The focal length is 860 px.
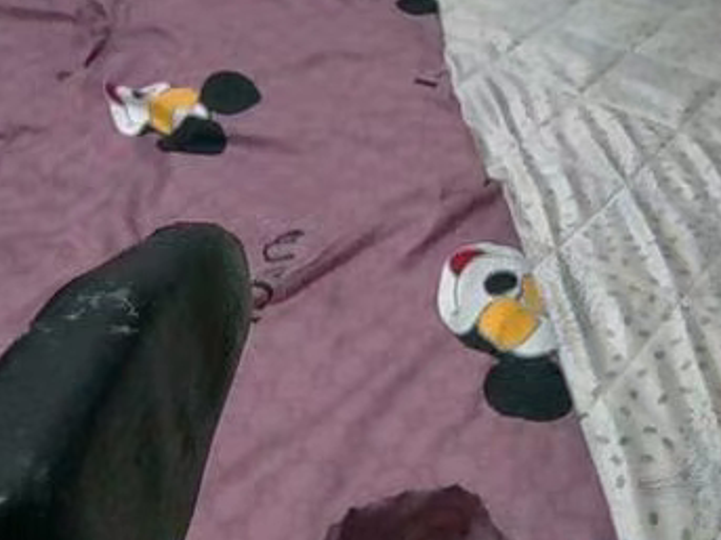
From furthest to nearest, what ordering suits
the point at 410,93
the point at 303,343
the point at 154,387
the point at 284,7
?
the point at 284,7 → the point at 410,93 → the point at 303,343 → the point at 154,387

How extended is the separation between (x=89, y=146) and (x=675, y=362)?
1.514 feet

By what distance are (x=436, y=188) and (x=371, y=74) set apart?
173 millimetres

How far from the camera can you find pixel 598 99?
2.377 feet

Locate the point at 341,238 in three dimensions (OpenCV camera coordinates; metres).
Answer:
(-0.012, -0.021, 0.573)

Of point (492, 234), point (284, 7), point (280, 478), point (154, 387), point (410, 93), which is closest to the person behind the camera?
point (154, 387)

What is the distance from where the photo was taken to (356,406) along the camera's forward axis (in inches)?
19.09

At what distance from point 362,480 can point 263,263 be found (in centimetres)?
17.0

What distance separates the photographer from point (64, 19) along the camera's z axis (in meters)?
0.817

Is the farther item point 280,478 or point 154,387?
point 280,478

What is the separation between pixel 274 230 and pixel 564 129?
10.46 inches

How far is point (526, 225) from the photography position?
61.4 centimetres

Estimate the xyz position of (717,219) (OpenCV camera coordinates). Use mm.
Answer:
(263, -36, 608)

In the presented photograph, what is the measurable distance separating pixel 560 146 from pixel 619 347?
0.694 feet

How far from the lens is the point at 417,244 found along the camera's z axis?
1.864ft

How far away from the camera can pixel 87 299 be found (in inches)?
3.10

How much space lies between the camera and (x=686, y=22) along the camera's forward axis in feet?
2.673

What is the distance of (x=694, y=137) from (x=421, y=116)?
0.227m

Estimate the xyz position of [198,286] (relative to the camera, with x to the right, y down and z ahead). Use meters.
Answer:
(-0.016, 0.002, 0.089)

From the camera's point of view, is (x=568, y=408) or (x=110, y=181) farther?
(x=110, y=181)

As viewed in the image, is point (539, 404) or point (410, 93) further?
point (410, 93)

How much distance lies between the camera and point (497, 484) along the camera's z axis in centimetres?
44.4

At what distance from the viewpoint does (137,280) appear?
8.2 cm
